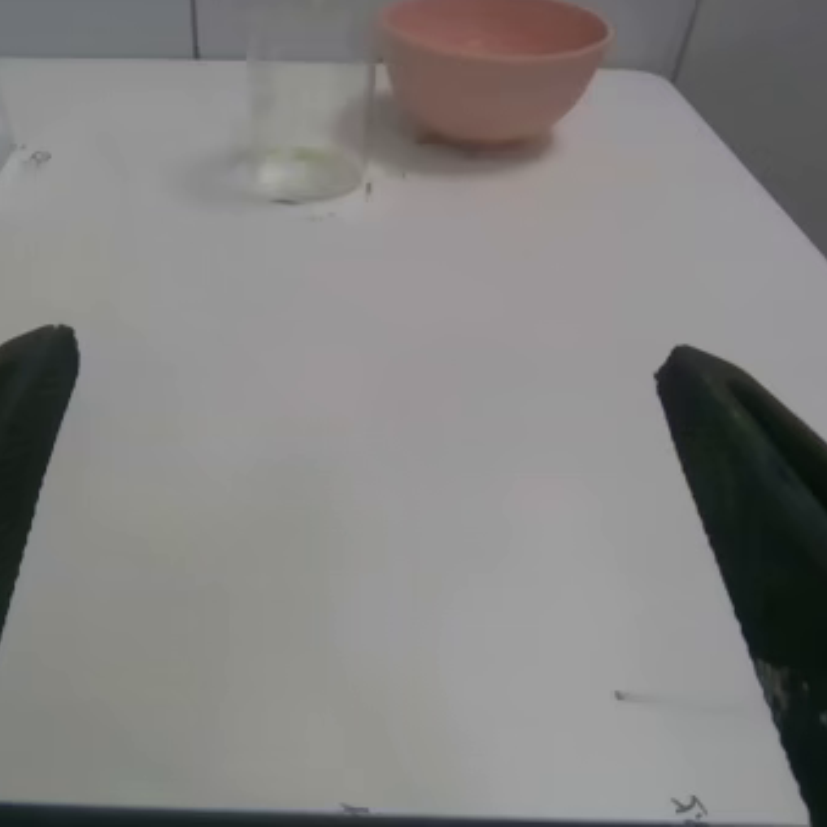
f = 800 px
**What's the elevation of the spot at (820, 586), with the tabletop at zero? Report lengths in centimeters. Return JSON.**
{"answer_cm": 15.6}

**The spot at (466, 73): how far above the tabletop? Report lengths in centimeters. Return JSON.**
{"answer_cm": 6.2}

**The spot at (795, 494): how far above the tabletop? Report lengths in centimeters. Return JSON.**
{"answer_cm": 15.7}

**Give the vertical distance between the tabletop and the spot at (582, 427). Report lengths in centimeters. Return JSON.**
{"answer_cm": 0.0}

